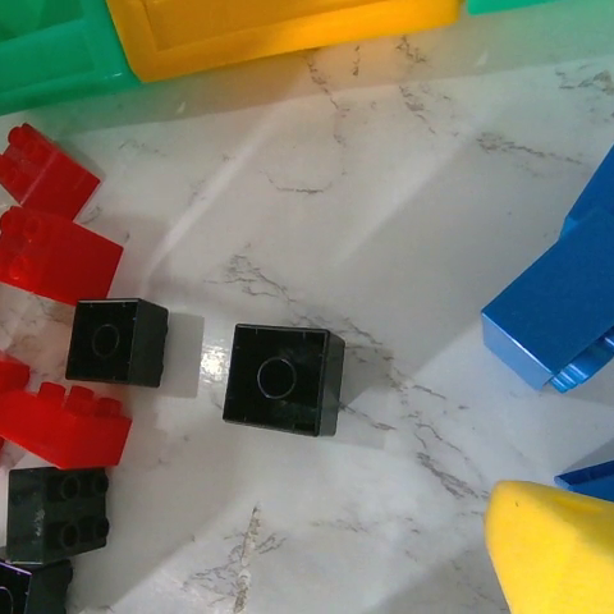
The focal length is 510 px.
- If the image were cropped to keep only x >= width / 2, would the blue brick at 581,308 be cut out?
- no
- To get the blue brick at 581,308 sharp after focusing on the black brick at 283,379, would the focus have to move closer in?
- yes
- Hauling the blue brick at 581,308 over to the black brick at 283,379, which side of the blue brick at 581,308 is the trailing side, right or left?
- right
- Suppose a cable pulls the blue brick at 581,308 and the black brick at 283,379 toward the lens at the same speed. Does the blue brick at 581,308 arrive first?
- yes
